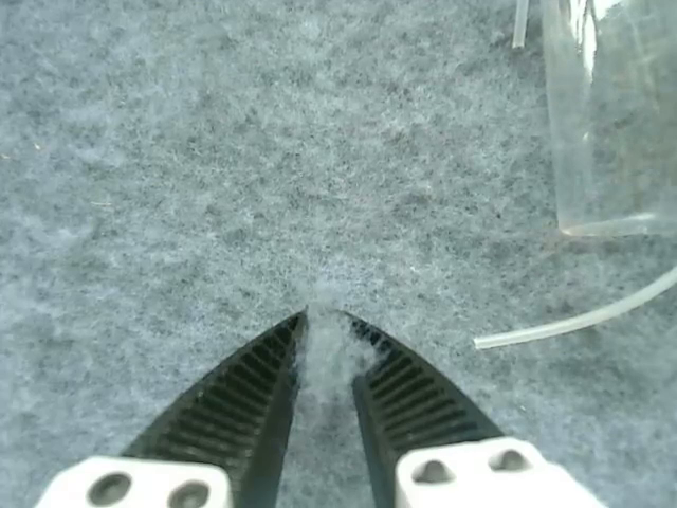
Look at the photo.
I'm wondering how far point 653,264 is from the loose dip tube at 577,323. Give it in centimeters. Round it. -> 3 centimeters.
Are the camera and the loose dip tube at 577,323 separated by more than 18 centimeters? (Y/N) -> N.
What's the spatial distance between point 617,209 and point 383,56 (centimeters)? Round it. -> 8 centimeters.
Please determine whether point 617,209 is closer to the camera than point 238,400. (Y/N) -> N.
